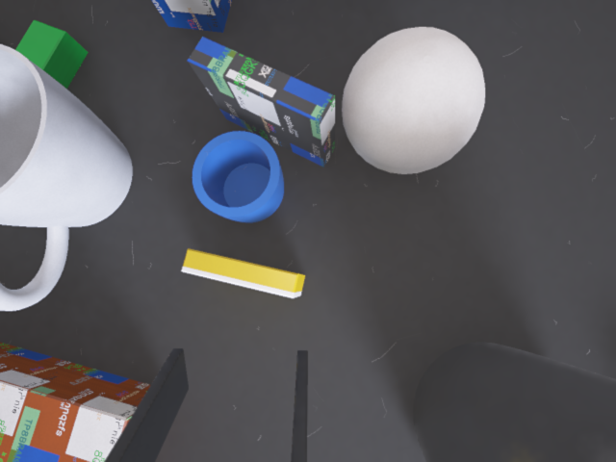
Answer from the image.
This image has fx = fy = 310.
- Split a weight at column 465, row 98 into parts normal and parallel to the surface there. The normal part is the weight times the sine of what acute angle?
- 52 degrees
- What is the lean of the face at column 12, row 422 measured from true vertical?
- 90 degrees
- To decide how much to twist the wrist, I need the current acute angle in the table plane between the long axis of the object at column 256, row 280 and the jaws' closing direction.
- 12 degrees
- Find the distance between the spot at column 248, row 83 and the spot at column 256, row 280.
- 0.09 m
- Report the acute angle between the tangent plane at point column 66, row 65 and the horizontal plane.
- 90 degrees
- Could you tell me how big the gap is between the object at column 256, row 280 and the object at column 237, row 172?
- 0.02 m
